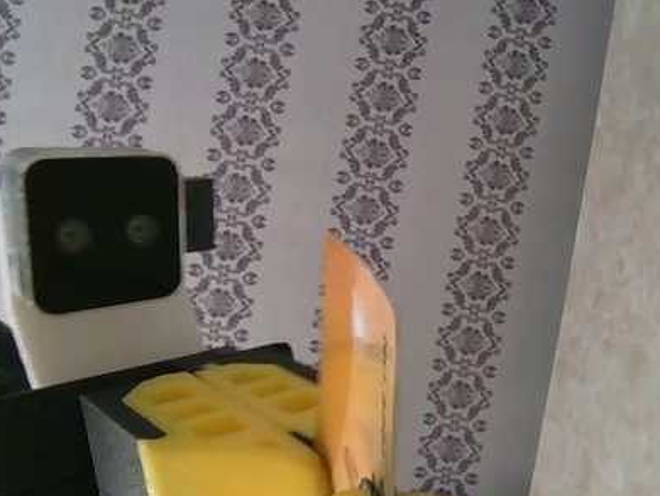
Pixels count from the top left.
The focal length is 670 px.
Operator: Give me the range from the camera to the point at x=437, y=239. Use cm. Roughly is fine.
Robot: roughly 70 centimetres
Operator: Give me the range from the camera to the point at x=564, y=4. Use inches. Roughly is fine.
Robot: roughly 28 inches
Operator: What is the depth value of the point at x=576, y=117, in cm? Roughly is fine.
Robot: roughly 70 centimetres
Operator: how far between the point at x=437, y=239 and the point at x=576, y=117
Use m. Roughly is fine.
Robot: roughly 0.20 metres
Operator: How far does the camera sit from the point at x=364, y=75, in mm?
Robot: roughly 700 millimetres
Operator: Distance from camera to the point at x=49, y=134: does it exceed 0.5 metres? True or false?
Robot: true
